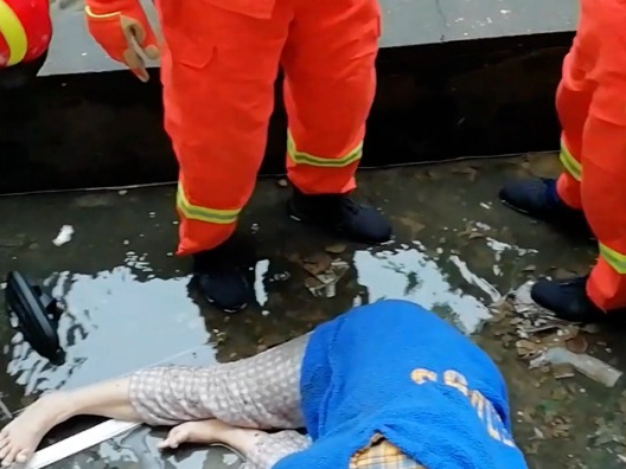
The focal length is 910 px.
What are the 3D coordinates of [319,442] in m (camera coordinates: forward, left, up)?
(1.75, -0.01, -0.40)

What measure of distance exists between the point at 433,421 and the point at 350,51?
41.4 inches

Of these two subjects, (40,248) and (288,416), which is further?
(40,248)

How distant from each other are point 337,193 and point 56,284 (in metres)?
0.89

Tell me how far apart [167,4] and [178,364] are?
3.35 ft

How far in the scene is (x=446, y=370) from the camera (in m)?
1.80

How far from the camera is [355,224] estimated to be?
278 centimetres

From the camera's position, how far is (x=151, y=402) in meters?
2.31

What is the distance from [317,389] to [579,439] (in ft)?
2.58

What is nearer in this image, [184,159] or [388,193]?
[184,159]

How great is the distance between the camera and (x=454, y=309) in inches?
106

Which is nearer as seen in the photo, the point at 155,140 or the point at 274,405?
the point at 274,405

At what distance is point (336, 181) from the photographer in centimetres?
266

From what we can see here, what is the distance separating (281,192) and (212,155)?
2.33 ft

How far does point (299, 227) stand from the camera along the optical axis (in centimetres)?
286

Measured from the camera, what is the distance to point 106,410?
2.35 meters

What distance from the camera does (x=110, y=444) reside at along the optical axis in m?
2.36

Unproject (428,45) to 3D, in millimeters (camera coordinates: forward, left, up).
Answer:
(2726, -336, 552)

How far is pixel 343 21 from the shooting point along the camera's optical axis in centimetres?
223

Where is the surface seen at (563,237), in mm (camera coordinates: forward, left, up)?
(2853, -767, -11)

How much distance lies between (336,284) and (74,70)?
99 centimetres
